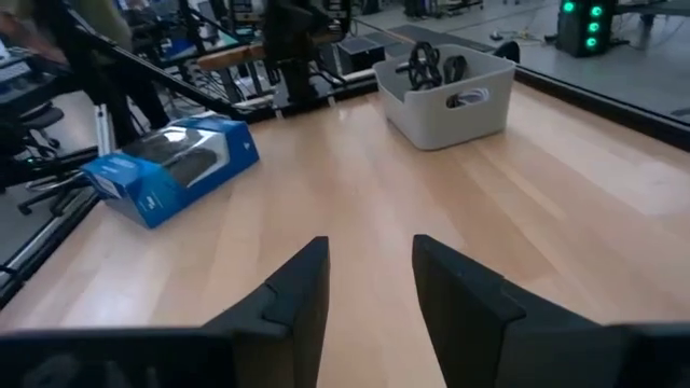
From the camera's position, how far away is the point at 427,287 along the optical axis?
0.312 ft

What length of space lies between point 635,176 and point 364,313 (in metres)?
0.284

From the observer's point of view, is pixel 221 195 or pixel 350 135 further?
pixel 350 135

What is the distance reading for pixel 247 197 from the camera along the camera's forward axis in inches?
17.77

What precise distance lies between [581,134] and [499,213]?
179mm

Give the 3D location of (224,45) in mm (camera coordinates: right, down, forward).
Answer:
(-725, -904, 2101)

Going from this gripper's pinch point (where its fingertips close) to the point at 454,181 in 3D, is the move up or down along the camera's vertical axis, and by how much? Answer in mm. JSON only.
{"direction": "up", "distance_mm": 33}

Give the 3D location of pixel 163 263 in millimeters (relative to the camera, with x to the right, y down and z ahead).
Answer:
(-192, 72, 369)

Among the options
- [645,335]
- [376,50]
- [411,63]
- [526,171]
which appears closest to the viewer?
[645,335]

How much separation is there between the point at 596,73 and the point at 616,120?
2.775m

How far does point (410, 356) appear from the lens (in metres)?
0.227

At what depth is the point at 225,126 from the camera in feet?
1.685

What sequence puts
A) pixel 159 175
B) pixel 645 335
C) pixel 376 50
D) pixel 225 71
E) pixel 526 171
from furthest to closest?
1. pixel 376 50
2. pixel 225 71
3. pixel 159 175
4. pixel 526 171
5. pixel 645 335

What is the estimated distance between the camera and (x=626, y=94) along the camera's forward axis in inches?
86.07

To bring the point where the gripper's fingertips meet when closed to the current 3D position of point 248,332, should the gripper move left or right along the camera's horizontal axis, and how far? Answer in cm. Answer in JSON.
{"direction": "left", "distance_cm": 2.0}

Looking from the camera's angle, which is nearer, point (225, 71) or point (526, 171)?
point (526, 171)

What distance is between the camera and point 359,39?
2.723m

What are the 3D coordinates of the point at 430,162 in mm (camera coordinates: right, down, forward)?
(105, -40, 425)

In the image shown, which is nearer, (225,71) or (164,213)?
(164,213)

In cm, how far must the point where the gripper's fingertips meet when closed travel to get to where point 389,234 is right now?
22.5

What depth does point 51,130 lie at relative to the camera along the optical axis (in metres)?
0.742

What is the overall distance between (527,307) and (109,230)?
522mm

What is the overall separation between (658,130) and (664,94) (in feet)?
7.900

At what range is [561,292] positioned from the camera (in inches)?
9.49

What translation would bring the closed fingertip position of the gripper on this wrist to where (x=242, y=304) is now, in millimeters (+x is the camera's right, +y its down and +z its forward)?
(-29, 1, -46)

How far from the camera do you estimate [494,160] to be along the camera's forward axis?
39.9cm

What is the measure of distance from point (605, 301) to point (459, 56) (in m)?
0.395
